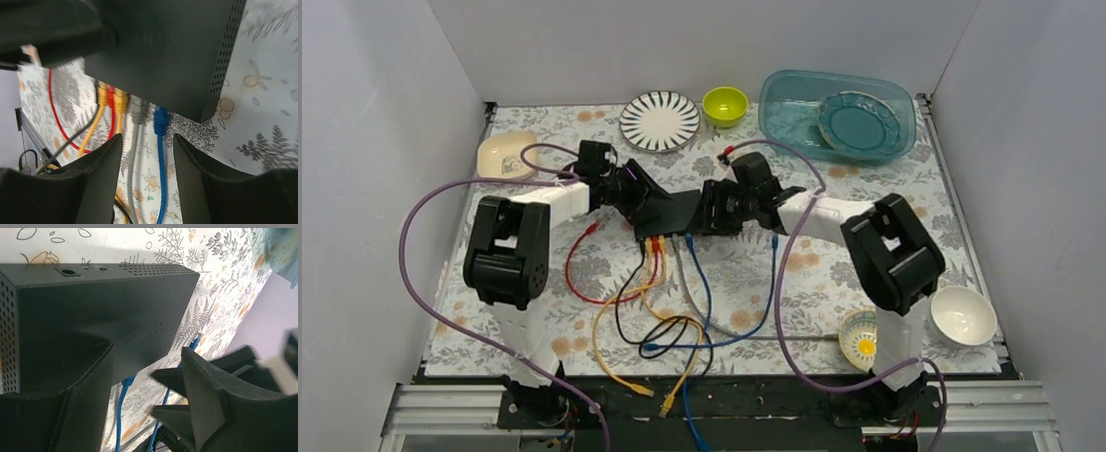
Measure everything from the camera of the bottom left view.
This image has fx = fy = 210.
### The gripper tips — how far from the switch at (99, 307)?
(A) 0.01 m
(B) 0.05 m
(C) 0.02 m
(B)

